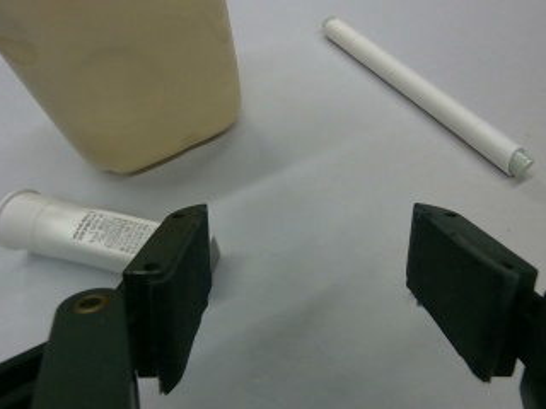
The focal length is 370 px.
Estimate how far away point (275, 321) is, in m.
0.141
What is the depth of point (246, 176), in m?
0.181
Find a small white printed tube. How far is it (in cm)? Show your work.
Position in the image: (63, 229)
Opposite edges: (68, 258), (79, 206)
Size in the image = sqrt((79 - 68)^2 + (258 - 206)^2) = 53 px
Actual size ≈ 2.1 cm
Depth = focal length * actual size / size in the image = 370 * 2.1 / 53 = 14.7 cm
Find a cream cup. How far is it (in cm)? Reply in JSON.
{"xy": [115, 77], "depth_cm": 13.7}
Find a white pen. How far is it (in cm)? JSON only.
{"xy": [430, 96], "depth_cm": 18.9}
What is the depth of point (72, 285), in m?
0.155
